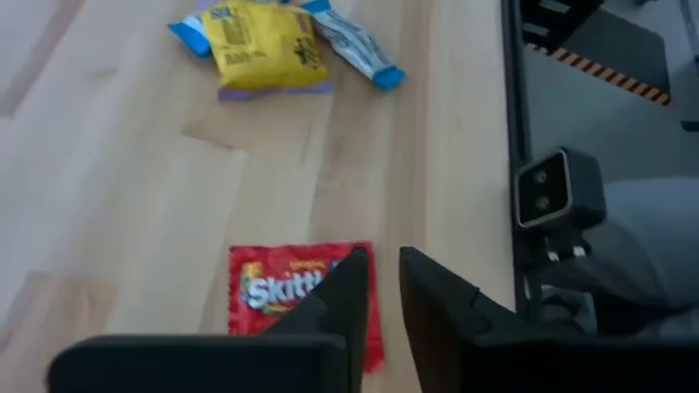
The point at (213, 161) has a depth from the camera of twenty-two centimetres.
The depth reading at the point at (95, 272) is eighteen centimetres.
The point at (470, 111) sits twenty-eight centimetres from the camera.
